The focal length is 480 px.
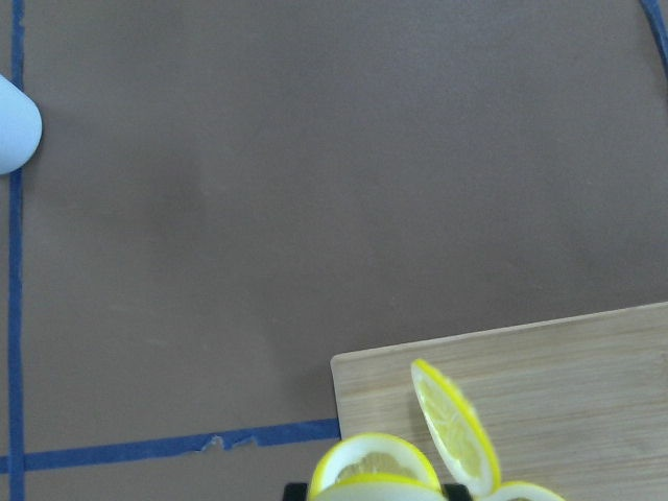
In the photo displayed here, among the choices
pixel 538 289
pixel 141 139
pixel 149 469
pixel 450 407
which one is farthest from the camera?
pixel 141 139

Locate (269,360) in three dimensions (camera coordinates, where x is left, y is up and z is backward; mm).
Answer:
(36, -62, -267)

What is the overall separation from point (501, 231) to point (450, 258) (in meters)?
0.030

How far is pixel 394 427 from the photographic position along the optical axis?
0.233 metres

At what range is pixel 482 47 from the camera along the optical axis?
0.277 meters

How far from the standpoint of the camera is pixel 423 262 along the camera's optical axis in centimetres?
26.1

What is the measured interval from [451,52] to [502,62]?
0.029m

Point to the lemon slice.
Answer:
[374, 470]

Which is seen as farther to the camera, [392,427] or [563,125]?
[563,125]

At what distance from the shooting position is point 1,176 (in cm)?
32.0

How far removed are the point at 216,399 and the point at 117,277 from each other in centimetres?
9.7

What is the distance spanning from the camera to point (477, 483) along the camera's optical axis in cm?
21.5

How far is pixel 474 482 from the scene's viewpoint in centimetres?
21.5

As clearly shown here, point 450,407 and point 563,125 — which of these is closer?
point 450,407

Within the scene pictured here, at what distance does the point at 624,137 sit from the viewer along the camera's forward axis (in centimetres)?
25.4

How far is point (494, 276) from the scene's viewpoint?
25.3cm

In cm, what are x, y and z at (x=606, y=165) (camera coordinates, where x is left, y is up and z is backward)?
(-14.3, 4.4, -25.3)

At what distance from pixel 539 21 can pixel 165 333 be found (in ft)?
0.916
